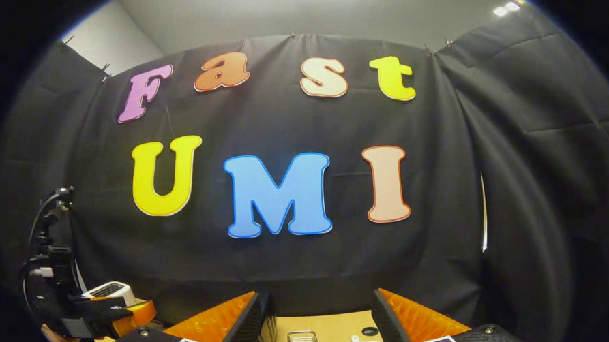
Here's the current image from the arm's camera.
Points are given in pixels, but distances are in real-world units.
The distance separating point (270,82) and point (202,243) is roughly 71.4 centimeters.
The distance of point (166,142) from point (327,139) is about 59.6 centimeters.
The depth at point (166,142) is 69.6 centimeters.
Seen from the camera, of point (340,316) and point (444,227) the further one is point (444,227).
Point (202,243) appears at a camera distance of 64.6 centimeters.
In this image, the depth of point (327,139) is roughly 76.7 centimeters.
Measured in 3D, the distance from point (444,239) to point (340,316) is 51.4 centimeters.
